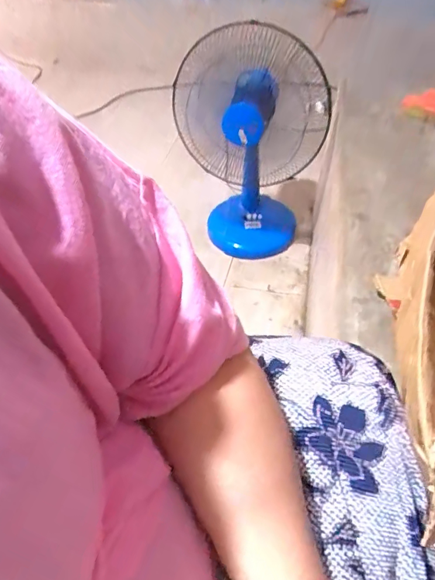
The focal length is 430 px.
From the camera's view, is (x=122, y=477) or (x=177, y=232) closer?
(x=122, y=477)

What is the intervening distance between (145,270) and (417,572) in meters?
0.288

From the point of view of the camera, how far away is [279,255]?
133.2 cm

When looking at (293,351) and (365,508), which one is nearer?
(365,508)

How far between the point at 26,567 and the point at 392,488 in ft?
0.872

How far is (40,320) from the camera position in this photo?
189 mm

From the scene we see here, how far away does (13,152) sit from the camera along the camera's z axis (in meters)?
0.177

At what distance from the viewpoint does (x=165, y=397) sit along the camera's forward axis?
27.0cm

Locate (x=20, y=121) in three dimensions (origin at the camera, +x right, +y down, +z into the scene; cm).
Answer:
(-8.3, -7.1, 18.2)

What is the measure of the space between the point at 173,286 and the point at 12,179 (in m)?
0.107

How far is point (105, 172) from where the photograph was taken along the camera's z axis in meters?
0.224

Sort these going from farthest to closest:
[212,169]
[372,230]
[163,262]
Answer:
[212,169] → [372,230] → [163,262]

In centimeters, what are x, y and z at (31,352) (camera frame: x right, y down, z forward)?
(-7.7, 2.6, 18.0)

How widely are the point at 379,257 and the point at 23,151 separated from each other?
2.076 ft

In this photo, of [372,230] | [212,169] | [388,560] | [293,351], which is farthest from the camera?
[212,169]

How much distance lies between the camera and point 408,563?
0.310m

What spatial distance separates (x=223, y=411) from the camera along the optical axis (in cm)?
26.8

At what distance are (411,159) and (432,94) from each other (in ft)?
0.418

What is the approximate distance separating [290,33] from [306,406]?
0.854m

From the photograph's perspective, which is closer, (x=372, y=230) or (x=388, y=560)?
(x=388, y=560)

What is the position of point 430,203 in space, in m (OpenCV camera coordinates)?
(0.208, -0.084, 0.422)

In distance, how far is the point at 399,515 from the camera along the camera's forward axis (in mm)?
319

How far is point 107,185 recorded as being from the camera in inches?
8.84
